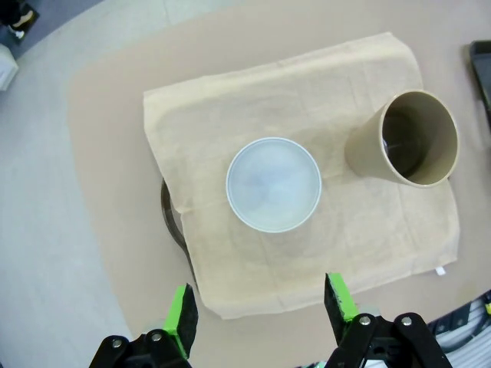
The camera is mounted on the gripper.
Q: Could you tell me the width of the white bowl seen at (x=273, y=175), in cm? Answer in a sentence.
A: To fit around the white bowl seen at (x=273, y=175), the fingers should spread 11.9 centimeters.
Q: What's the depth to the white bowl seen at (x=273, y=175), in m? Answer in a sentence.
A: The white bowl seen at (x=273, y=175) has a depth from the camera of 0.354 meters.
